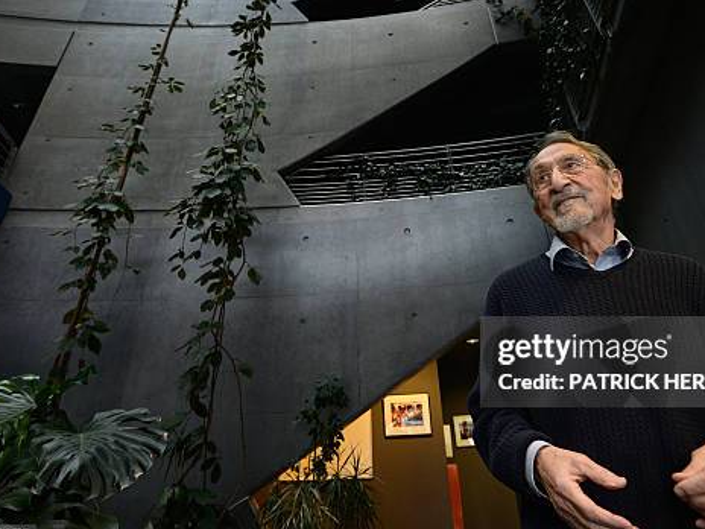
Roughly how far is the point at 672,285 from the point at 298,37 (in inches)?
277

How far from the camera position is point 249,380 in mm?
4547

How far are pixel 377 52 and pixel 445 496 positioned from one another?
5.86 meters

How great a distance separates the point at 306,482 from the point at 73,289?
3.07 metres

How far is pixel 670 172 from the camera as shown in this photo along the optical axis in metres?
3.42

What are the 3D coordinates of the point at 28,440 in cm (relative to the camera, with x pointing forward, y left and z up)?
(248, 158, -86)

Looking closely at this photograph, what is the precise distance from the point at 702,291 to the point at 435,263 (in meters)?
3.97

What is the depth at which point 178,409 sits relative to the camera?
4.43 m

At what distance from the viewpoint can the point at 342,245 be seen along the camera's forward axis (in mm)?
5149

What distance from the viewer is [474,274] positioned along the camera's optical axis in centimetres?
476

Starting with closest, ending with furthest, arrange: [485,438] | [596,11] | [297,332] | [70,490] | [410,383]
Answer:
[485,438] → [70,490] → [596,11] → [297,332] → [410,383]

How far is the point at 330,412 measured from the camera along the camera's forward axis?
4.16m

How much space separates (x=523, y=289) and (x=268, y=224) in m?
4.51

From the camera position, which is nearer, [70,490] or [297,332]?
[70,490]

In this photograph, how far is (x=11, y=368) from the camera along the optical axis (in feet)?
15.3

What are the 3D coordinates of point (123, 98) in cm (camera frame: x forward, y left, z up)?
(632, 289, 213)

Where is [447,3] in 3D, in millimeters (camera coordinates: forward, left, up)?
(7781, -1609, 4375)

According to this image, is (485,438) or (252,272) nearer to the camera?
(485,438)

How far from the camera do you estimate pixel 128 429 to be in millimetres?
2766

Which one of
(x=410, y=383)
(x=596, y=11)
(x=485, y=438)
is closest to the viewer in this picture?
(x=485, y=438)

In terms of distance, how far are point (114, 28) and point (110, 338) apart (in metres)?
4.72

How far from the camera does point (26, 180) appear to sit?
564 cm

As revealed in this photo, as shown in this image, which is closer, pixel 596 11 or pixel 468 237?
pixel 596 11
